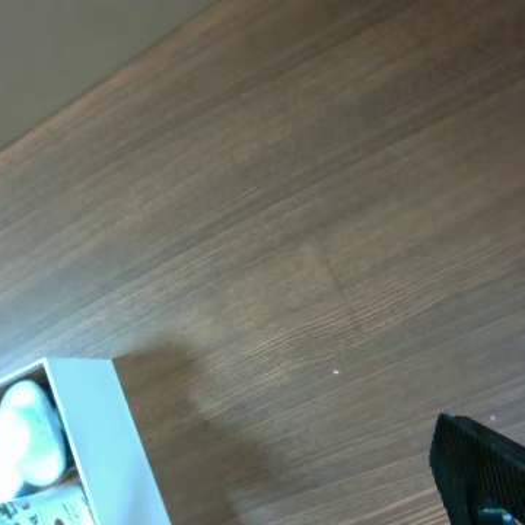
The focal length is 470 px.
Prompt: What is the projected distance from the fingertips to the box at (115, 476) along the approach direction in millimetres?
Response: 196 millimeters

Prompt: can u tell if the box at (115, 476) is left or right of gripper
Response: left

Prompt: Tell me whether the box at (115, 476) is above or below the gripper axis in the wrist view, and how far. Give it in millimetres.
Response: down 238 millimeters

